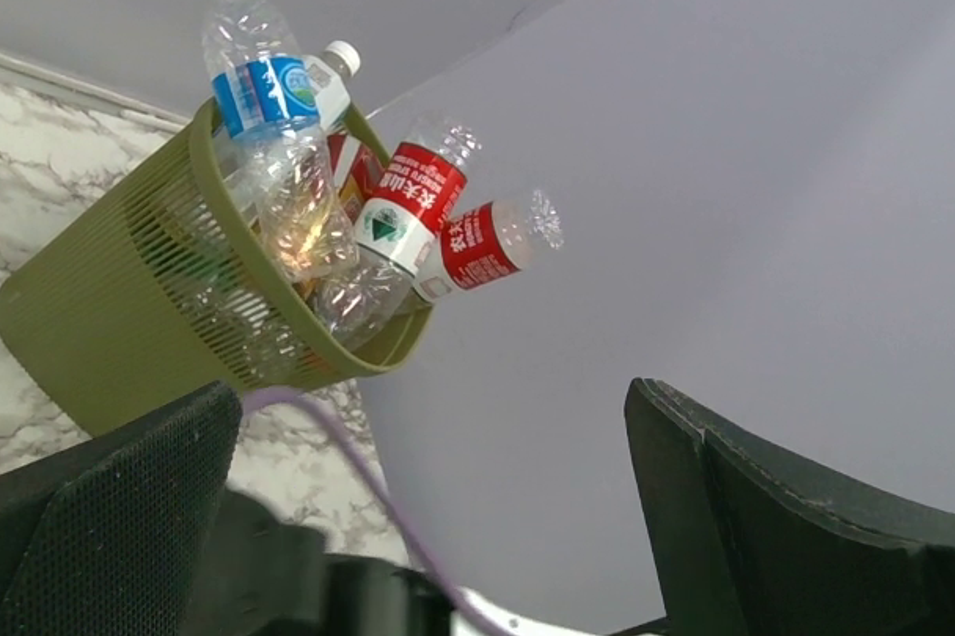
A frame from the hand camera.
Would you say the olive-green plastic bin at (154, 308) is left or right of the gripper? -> Left.
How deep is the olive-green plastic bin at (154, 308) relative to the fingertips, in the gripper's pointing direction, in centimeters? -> About 24.1 centimeters.
